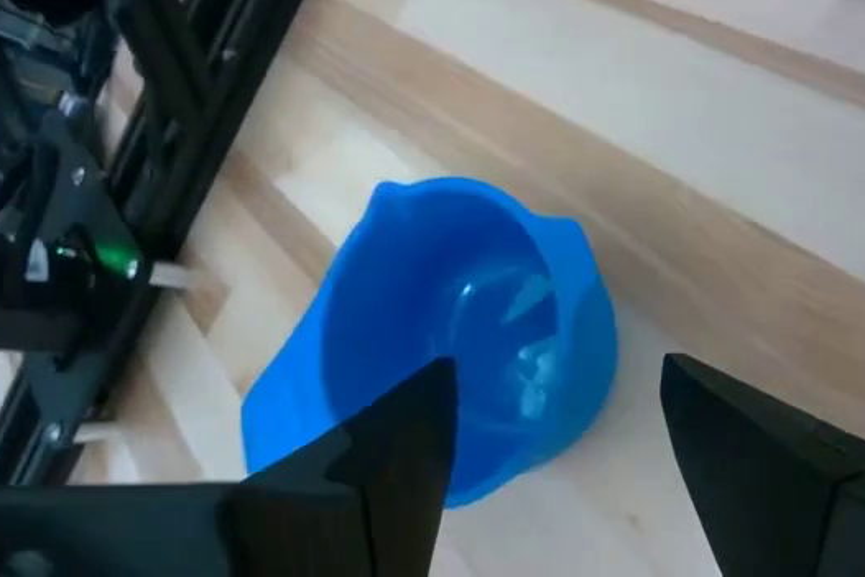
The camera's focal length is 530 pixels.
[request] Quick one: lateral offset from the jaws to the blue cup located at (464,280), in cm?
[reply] Best guess: 2.4 cm to the left.
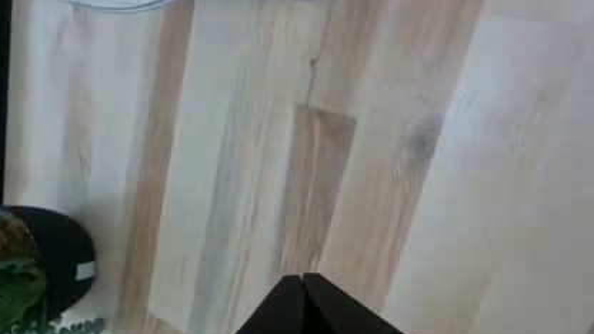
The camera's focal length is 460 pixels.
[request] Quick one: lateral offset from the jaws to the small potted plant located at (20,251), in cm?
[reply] Best guess: 18.2 cm to the left.
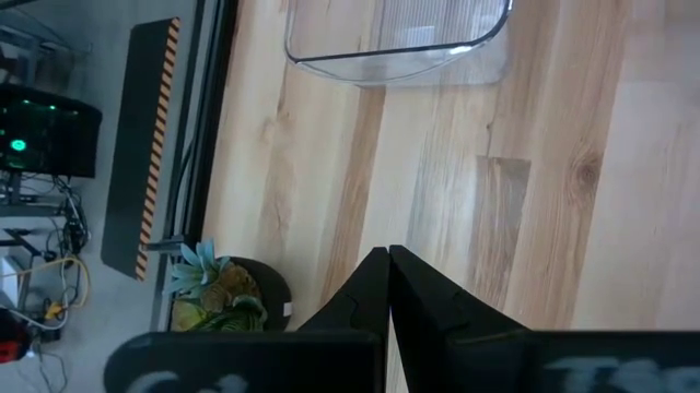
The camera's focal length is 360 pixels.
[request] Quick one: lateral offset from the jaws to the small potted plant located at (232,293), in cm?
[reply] Best guess: 11.1 cm to the left.
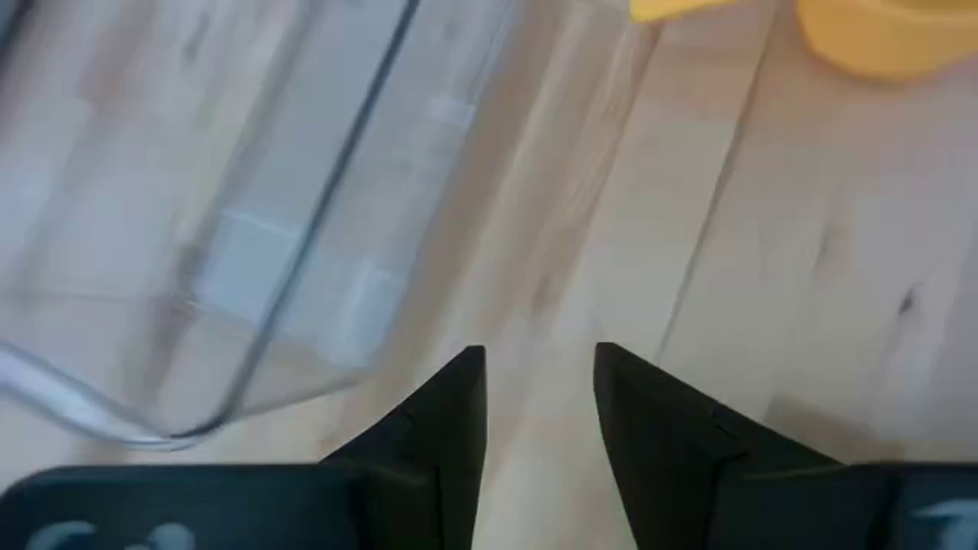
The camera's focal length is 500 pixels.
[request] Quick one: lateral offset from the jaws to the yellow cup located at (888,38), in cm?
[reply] Best guess: 12.8 cm to the right.
